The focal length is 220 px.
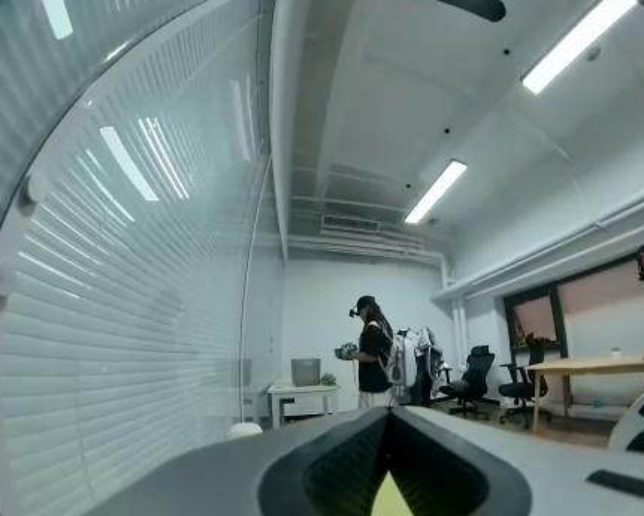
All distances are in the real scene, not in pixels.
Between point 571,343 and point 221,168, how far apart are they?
129.22 inches

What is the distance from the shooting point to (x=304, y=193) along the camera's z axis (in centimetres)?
306.8

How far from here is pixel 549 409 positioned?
124.6 cm

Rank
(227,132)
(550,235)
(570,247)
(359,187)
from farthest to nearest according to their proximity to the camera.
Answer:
(359,187) → (550,235) → (570,247) → (227,132)

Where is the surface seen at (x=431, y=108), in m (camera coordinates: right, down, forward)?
(0.947, -1.493, 1.862)

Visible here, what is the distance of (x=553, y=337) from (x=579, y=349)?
0.35m

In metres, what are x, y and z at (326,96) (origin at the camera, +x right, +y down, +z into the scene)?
(-0.028, -1.502, 1.969)

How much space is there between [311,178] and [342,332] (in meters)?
2.00

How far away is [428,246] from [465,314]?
1264 millimetres

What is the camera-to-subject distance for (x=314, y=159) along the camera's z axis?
2.60 meters

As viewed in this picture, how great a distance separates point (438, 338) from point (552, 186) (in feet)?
8.55

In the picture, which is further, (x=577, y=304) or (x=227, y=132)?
(x=577, y=304)

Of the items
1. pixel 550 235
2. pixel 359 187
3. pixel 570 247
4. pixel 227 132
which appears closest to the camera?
pixel 227 132

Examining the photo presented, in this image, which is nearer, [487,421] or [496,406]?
[487,421]

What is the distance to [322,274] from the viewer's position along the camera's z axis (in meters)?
3.20

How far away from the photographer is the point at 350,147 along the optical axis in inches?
95.57

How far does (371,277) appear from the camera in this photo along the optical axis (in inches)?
128.64

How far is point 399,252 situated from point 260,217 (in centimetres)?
237.8

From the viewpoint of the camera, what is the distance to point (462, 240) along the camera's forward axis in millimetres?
3057

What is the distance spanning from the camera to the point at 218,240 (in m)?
0.82

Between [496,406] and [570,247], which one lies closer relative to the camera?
[570,247]

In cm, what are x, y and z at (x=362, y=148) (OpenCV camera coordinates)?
(39.8, -122.0, 242.6)

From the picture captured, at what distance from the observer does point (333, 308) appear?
3011 millimetres
